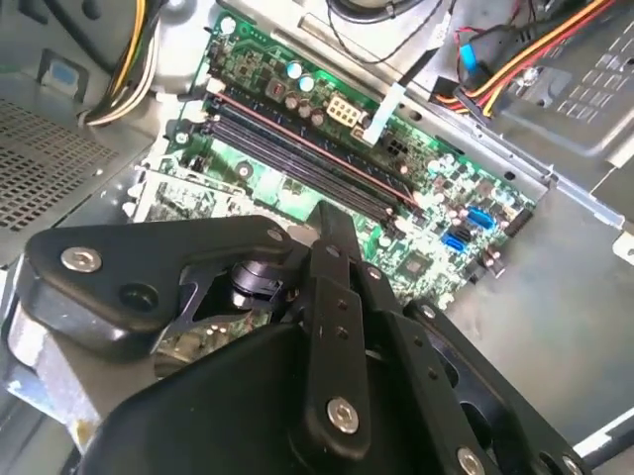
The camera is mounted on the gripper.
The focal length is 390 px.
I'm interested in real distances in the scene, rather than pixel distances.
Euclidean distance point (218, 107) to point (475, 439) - 8.5 inches
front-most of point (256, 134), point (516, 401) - Point (516, 401)
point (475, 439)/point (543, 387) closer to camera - Point (475, 439)
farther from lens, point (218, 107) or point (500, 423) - Point (218, 107)
